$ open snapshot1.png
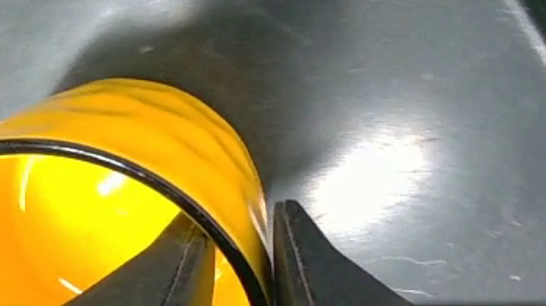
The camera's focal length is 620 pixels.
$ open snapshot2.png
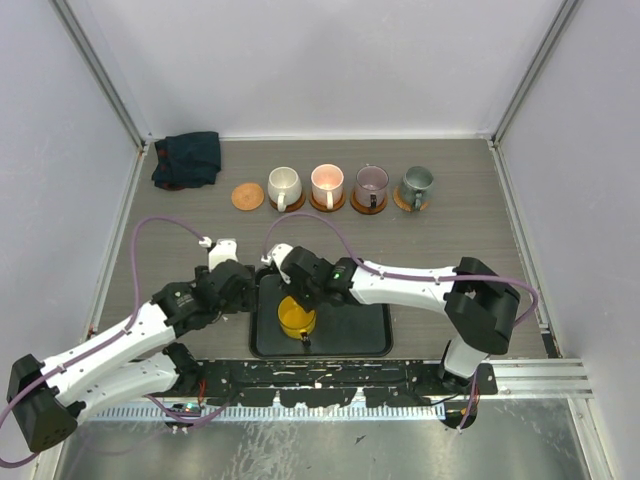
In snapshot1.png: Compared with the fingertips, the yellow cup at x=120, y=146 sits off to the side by 0.022 m to the left.
